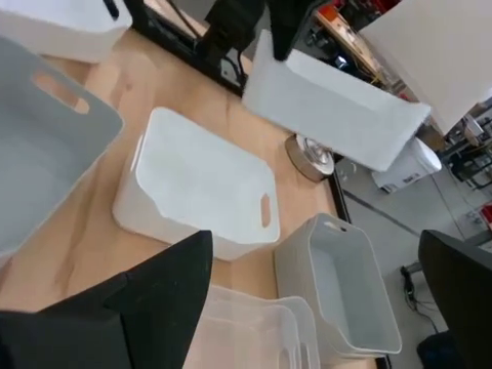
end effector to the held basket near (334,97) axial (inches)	9.8
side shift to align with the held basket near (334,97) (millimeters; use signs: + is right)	40
